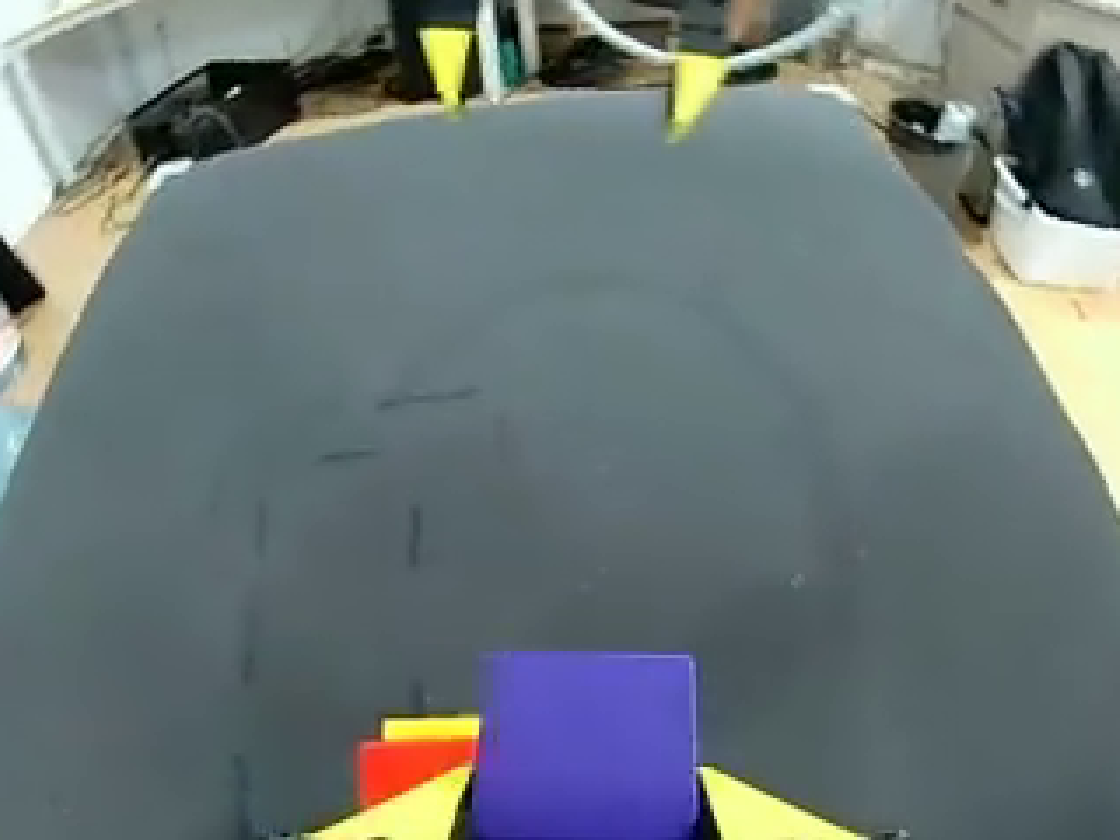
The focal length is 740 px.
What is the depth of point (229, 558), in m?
0.351
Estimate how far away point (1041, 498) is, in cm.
35.0
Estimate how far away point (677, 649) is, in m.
0.323
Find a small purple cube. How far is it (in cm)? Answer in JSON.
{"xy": [586, 778], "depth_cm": 9.5}
